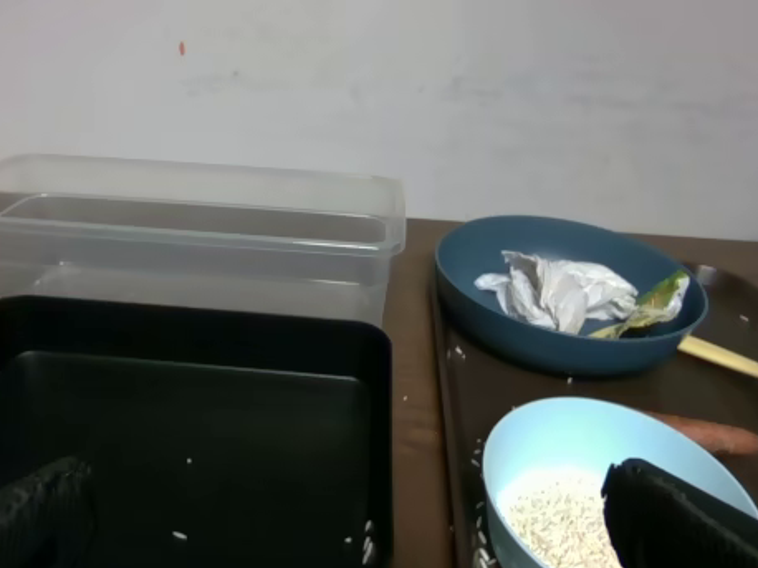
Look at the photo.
### Is it left or right that the bowl near (x=553, y=350) needs to move in order to be horizontally centred in the image?
Left.

### If the camera stays put, does the black tray near (x=219, y=408) need to go right or left to end up horizontally centred?
Right.

### To line up sideways with the brown tray near (x=689, y=388), should the gripper move to the left or to the right?
Right.

